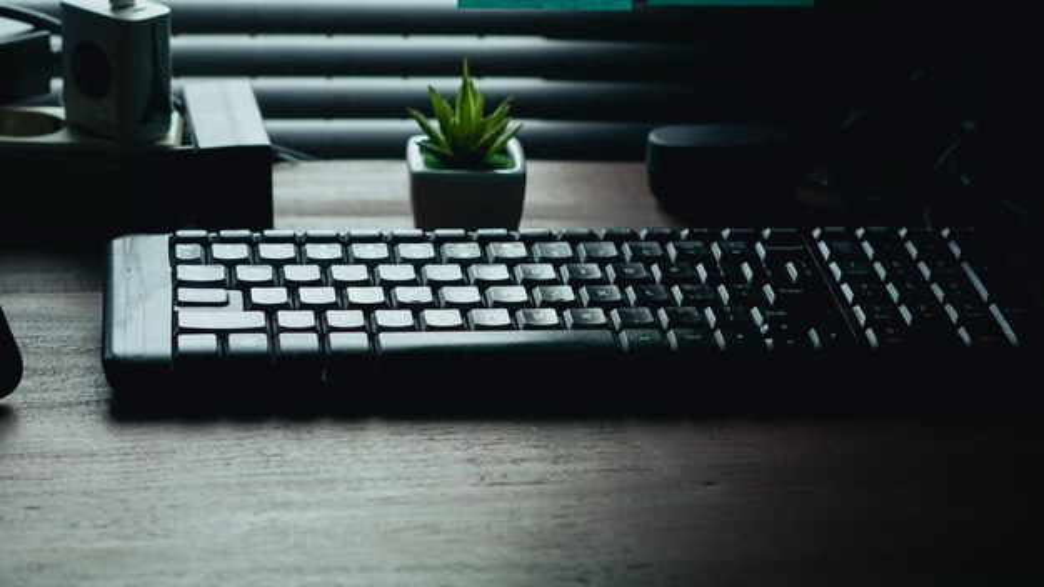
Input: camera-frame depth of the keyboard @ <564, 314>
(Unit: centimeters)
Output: 84.8 centimeters
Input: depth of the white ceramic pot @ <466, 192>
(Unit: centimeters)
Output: 95.5 centimeters
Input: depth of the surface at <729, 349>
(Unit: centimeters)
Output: 83.5 centimeters
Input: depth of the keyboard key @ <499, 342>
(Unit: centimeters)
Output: 82.7 centimeters
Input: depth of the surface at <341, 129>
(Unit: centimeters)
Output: 110.7 centimeters
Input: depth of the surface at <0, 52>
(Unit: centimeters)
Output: 98.2 centimeters
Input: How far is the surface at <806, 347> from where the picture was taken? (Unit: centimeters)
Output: 84.1 centimeters
